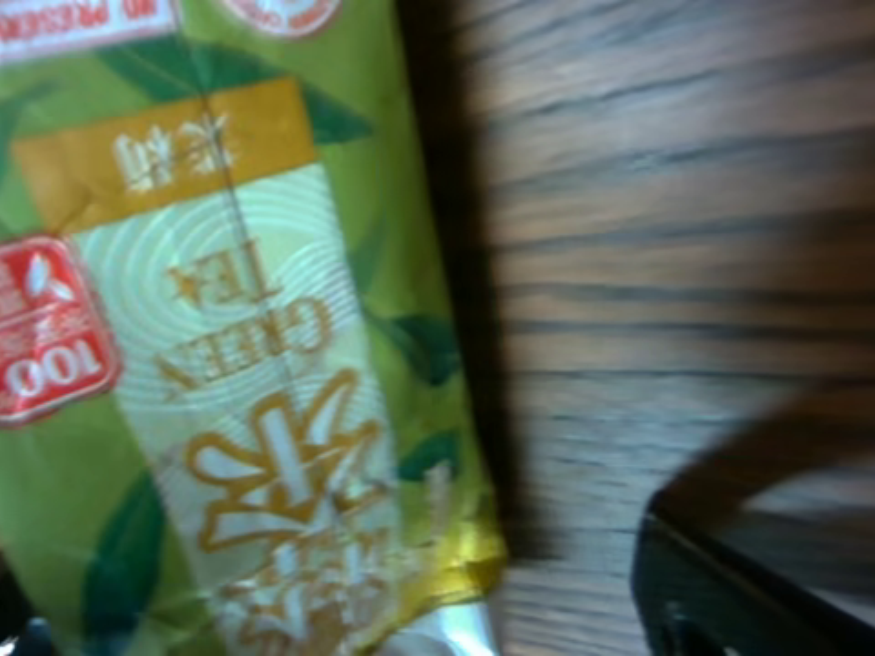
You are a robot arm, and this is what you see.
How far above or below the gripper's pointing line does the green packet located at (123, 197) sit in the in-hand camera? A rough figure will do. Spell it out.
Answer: Up: six centimetres
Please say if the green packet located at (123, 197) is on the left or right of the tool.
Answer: Left
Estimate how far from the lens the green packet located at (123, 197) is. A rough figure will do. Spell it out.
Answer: Six centimetres
